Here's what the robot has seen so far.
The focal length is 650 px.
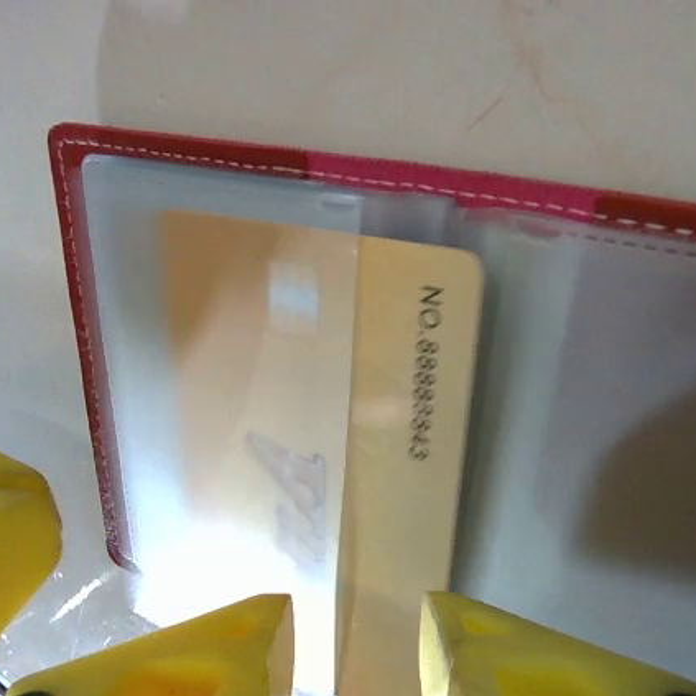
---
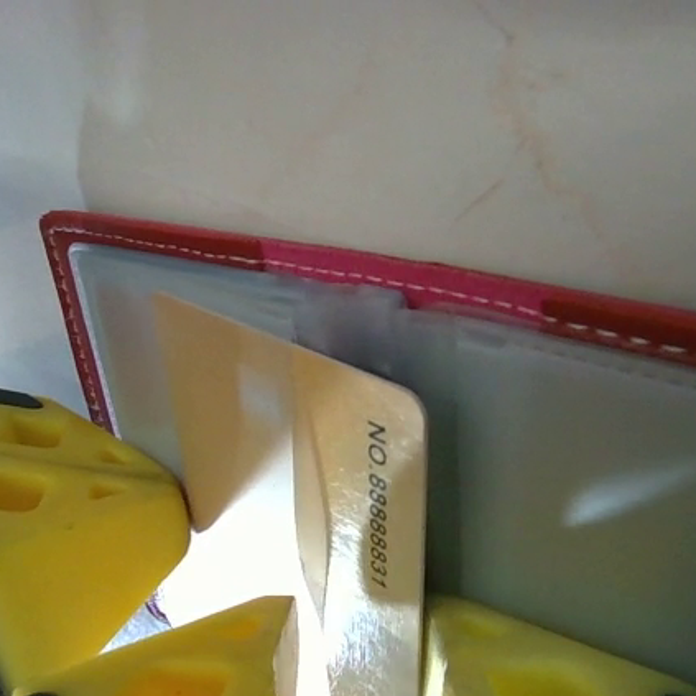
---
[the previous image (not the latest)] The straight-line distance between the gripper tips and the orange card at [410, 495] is 0.8 inches.
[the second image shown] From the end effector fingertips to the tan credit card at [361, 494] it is 0.9 inches.
